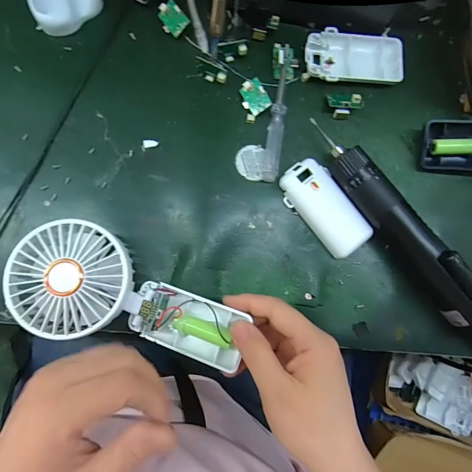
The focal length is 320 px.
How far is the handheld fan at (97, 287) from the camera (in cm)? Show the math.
Edges: (3, 273), (252, 320)
Physical size across the view ≈ 19.4 cm
Size in the image = √((252 − 3)² + (320 − 273)²) = 253 px
Distance from the camera = focal length × physical size ÷ size in the image = 320 × 19.4 ÷ 253 = 24.5 cm
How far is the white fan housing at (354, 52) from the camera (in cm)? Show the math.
Edges: (304, 53), (403, 57)
Physical size across the view ≈ 9.7 cm
Size in the image = √((403 − 304)² + (57 − 53)²) = 99 px
Distance from the camera = focal length × physical size ÷ size in the image = 320 × 9.7 ÷ 99 = 31.4 cm
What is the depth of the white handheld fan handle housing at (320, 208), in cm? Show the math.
Edges: (291, 166), (357, 249)
Physical size across the view ≈ 9.7 cm
Size in the image = √((357 − 291)² + (249 − 166)²) = 106 px
Distance from the camera = focal length × physical size ÷ size in the image = 320 × 9.7 ÷ 106 = 29.3 cm
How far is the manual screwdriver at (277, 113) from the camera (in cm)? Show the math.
Edges: (287, 44), (268, 182)
Physical size across the view ≈ 13.3 cm
Size in the image = √((287 − 268)² + (182 − 44)²) = 139 px
Distance from the camera = focal length × physical size ÷ size in the image = 320 × 13.3 ÷ 139 = 30.6 cm
